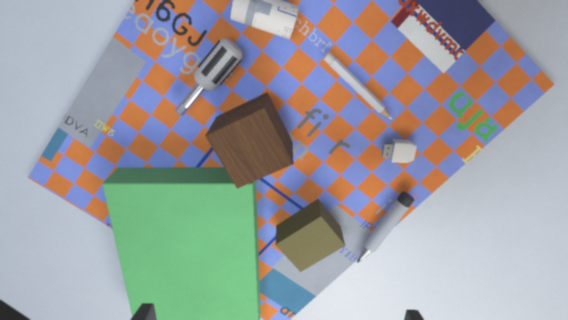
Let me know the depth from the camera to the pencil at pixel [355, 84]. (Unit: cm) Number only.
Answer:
32.3
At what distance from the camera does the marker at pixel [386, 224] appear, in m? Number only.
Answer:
0.374
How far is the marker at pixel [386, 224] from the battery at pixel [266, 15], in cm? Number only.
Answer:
23.1
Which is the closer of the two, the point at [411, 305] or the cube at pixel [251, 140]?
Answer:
cube at pixel [251, 140]
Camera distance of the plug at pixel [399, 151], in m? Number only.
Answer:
0.347
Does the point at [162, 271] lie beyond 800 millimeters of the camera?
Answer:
no
